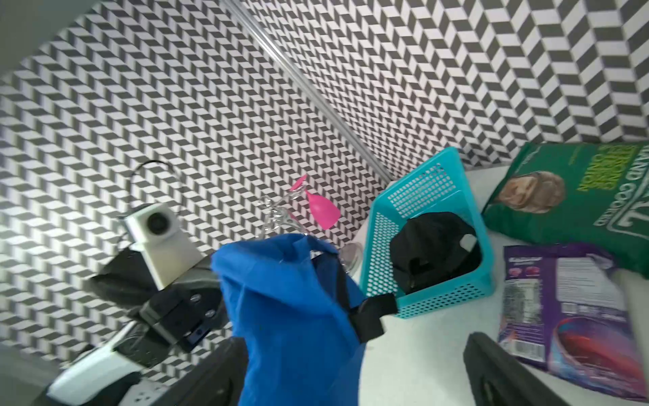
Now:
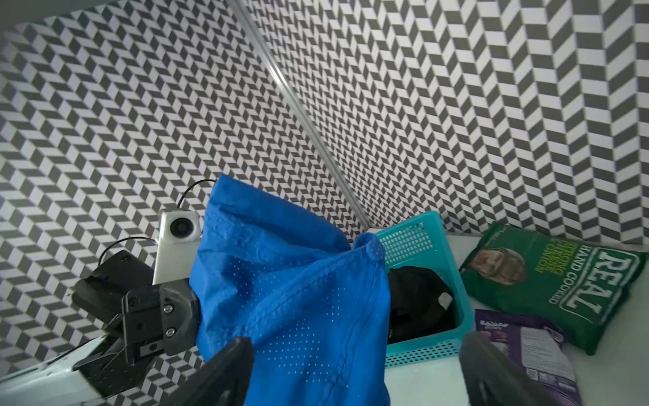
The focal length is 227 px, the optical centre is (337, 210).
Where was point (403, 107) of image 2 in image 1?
[395, 30]
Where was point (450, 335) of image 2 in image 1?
[470, 277]
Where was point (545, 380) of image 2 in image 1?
[585, 312]
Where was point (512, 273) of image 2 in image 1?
[547, 199]
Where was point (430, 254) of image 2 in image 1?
[452, 196]
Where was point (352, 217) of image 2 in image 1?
[371, 173]
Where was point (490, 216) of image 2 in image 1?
[521, 137]
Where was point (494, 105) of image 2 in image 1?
out of view
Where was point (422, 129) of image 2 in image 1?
[422, 52]
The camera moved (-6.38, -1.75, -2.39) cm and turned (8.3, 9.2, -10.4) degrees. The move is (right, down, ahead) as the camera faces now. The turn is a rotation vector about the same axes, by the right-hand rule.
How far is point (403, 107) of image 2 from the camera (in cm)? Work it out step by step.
In image 1: (395, 30)
Lens distortion: small, but non-square pixels can throw off triangulation
Depth by eye ≈ 52.8 cm
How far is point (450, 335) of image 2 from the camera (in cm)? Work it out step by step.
In image 1: (470, 277)
Lens distortion: small, but non-square pixels can throw off triangulation
Depth by eye ≈ 34.7 cm
